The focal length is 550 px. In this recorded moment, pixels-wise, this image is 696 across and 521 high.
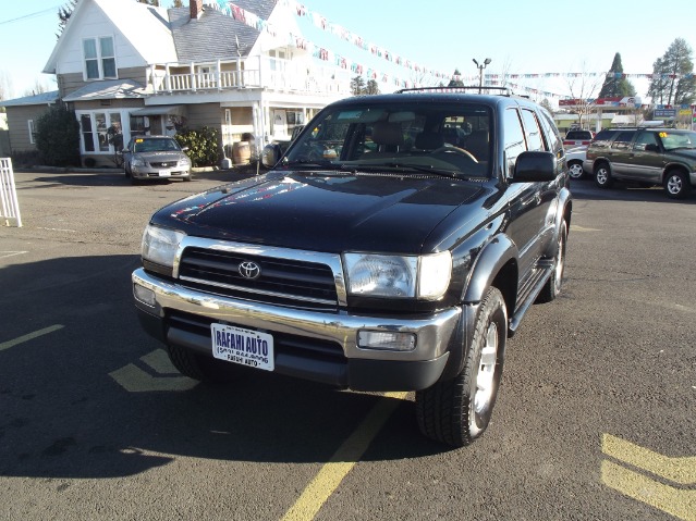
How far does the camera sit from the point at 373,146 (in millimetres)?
4097

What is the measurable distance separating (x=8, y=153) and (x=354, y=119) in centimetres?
3405

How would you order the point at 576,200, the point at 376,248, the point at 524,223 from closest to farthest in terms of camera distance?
1. the point at 376,248
2. the point at 524,223
3. the point at 576,200

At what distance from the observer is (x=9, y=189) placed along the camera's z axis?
9.97 m

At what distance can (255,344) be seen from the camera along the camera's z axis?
9.04ft

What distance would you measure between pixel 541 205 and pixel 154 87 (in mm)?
22567

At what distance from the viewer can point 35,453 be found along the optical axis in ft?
9.85

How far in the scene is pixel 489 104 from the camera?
3899 mm

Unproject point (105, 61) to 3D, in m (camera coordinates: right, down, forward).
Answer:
(-11.52, -9.46, 26.23)

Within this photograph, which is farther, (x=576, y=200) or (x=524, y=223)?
(x=576, y=200)

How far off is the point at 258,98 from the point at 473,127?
19.4m

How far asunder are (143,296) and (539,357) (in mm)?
2934

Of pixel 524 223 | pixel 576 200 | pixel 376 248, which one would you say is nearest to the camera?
pixel 376 248

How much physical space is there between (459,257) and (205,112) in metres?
23.0

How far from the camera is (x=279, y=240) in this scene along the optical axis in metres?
2.64

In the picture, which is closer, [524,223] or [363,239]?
[363,239]

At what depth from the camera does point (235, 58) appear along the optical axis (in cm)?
2294

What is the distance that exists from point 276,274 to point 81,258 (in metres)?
5.73

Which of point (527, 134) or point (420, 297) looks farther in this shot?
point (527, 134)

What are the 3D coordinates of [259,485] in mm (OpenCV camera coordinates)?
(-436, 1113, 2729)

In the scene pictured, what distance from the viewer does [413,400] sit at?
358cm

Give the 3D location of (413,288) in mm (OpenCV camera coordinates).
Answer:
(294, 128, 2490)

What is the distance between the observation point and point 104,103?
984 inches
